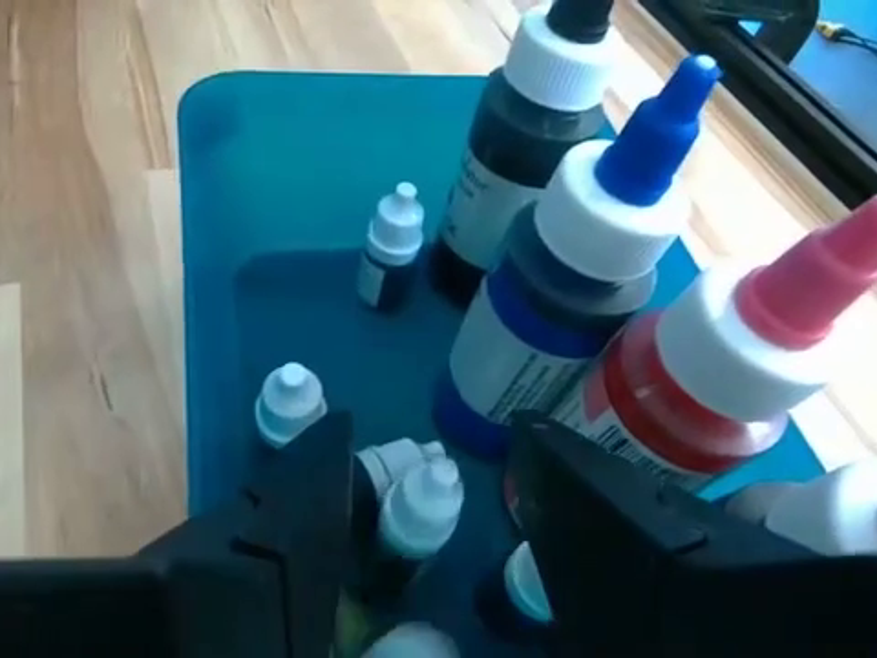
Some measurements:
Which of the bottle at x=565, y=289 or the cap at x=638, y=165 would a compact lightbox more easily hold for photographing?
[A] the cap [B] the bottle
A
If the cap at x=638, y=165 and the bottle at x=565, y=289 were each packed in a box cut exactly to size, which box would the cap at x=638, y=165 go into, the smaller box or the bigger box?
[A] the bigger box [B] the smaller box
B
